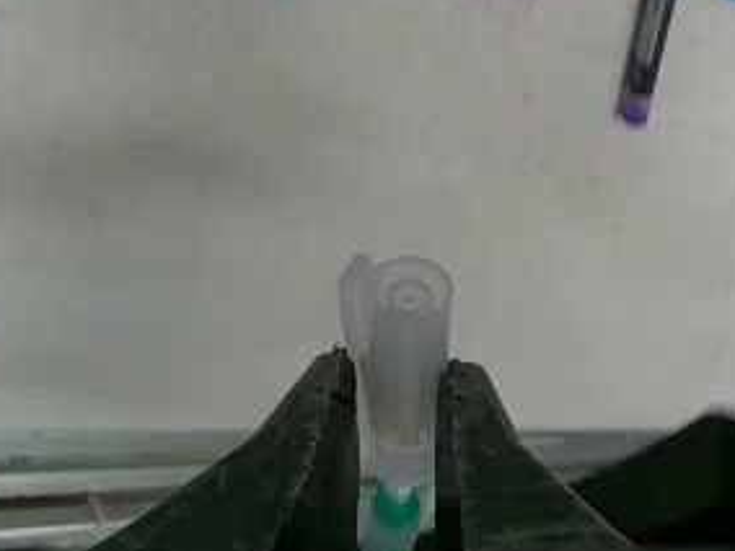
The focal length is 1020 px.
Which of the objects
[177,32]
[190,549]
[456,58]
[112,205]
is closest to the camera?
[190,549]

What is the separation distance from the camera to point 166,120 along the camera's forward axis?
284mm

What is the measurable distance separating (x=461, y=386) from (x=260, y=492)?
0.041m

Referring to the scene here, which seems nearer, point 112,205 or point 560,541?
point 560,541

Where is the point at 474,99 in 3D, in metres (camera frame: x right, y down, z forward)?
(0.036, -0.058, 0.334)

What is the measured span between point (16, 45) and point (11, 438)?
0.137 meters

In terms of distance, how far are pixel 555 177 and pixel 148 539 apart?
316 millimetres

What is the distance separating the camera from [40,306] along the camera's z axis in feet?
0.992

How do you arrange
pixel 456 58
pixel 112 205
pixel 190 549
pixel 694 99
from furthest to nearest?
pixel 694 99 > pixel 456 58 > pixel 112 205 > pixel 190 549

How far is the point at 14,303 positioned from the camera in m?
0.297

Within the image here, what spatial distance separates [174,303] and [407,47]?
0.108 m

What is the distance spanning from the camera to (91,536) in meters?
0.382

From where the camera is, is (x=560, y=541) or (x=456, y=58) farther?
(x=456, y=58)

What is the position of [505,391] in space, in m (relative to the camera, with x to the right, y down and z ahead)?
(0.063, 0.053, 0.459)

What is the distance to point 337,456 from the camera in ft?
0.359

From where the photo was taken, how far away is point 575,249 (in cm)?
41.5

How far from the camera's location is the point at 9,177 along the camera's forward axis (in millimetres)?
271

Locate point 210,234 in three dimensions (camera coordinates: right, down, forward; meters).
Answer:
(-0.047, -0.013, 0.316)

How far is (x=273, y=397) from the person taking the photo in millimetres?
380

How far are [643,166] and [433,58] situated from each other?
0.128 m

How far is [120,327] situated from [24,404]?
0.038m

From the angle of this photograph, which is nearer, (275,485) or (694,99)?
(275,485)

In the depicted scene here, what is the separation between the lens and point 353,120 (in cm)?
31.5
